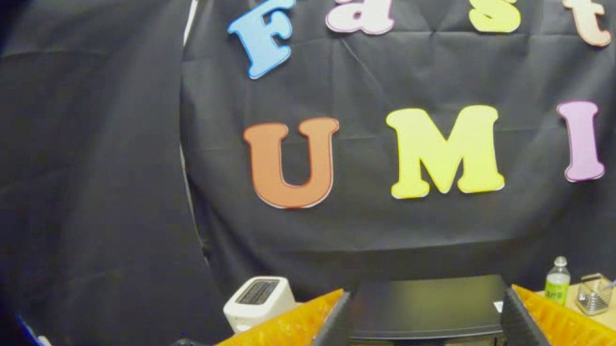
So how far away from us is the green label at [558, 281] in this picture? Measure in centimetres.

47.6 cm

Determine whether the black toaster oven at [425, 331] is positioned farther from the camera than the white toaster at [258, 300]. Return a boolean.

False

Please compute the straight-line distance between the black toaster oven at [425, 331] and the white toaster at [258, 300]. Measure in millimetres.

390 mm

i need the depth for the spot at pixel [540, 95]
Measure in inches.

28.5 in

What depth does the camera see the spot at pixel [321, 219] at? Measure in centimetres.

94.2 cm

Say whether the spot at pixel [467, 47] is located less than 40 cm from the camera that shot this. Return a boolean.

False

